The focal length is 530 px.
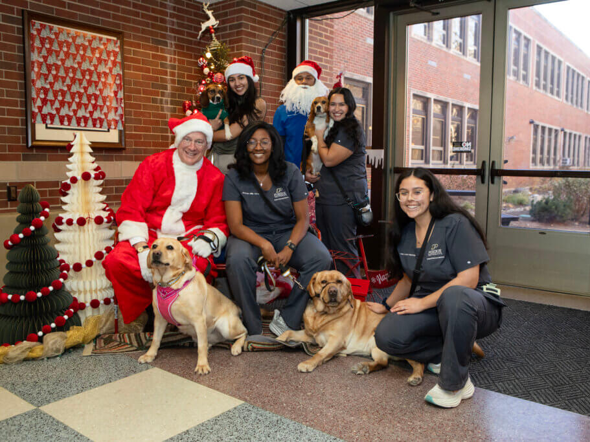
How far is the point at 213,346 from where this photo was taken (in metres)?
3.20

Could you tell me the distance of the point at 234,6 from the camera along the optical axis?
213 inches

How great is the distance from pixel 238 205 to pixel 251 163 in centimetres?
29

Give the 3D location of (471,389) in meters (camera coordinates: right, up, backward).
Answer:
(0.82, -0.79, -2.47)

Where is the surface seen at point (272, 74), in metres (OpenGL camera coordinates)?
(-0.24, 1.57, -5.71)

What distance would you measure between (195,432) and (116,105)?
3.42 meters

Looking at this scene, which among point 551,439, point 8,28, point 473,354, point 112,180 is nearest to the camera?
point 551,439

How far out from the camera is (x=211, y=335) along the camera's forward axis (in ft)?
10.1

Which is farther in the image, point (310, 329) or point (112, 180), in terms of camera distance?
point (112, 180)

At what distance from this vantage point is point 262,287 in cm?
402

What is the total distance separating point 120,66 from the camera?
4755 mm

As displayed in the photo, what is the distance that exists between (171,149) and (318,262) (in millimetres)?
1277

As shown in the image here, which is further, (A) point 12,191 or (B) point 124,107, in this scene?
(B) point 124,107

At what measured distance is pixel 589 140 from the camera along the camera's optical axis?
4.23 meters

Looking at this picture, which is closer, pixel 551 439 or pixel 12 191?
pixel 551 439

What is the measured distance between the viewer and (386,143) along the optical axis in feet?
17.2

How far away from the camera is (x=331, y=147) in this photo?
13.0 feet

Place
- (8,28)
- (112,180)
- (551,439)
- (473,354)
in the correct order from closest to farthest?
(551,439) → (473,354) → (8,28) → (112,180)

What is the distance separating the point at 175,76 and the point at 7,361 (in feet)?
10.8

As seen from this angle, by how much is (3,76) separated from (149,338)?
7.71 feet

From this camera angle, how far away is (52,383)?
104 inches

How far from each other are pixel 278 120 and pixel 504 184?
2071mm

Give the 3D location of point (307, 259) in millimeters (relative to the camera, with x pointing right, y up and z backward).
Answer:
(78, -243, -3373)
